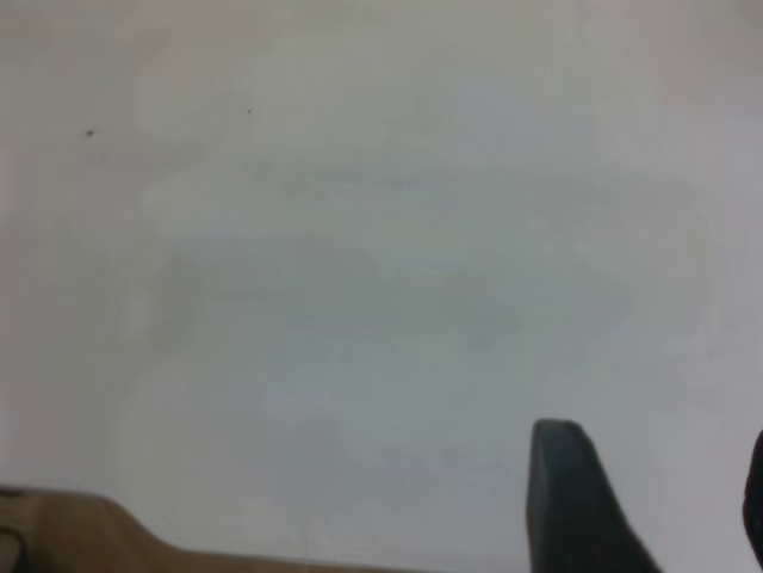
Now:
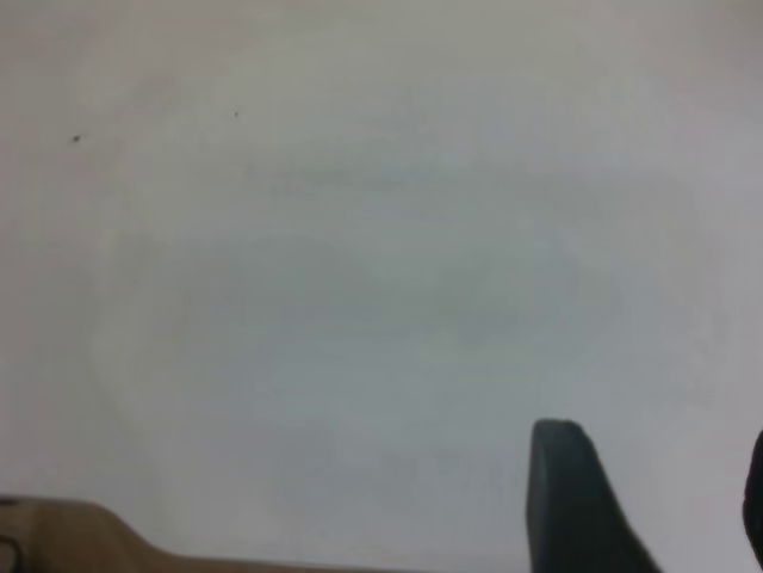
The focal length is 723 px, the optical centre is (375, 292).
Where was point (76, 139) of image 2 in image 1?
[90, 133]
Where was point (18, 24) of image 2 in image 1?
[32, 19]
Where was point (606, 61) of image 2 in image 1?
[617, 65]
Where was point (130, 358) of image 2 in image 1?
[138, 352]
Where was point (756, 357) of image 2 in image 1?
out of view
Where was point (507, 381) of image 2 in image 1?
[514, 382]
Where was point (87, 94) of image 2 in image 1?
[99, 90]
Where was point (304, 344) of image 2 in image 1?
[312, 341]
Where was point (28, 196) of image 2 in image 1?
[38, 189]
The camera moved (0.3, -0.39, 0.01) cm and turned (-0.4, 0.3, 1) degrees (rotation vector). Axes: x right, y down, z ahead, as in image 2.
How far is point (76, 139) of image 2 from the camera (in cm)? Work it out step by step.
Match in image 1: (90, 133)
Lens distortion: small
Without the rotation = (90, 133) rotated by (0.4, -0.3, -1) degrees = (82, 132)
Parallax in y = 132 − 139 = -7 px, too small to triangulate
Estimated depth ≈ 51.5 cm
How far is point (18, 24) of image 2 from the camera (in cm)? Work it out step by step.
Match in image 1: (32, 19)
Lens distortion: small
Without the rotation = (32, 19) rotated by (0.4, -0.3, -1) degrees = (22, 19)
Parallax in y = 19 − 24 = -5 px, too small to triangulate
Estimated depth ≈ 56.0 cm
